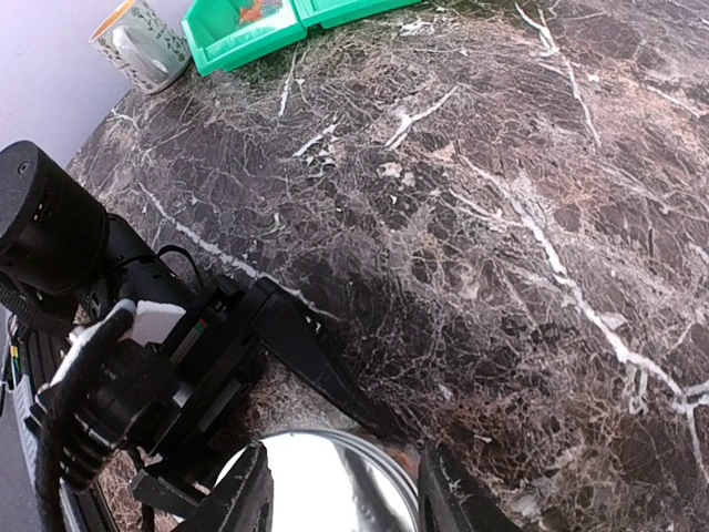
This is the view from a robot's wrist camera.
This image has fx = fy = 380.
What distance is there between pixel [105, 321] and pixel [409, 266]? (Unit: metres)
0.152
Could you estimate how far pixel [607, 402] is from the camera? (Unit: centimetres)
13.8
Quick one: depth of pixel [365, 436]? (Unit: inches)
6.7
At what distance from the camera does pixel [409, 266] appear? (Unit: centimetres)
20.4
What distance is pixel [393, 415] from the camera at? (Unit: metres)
0.176
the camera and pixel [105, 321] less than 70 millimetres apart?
No.
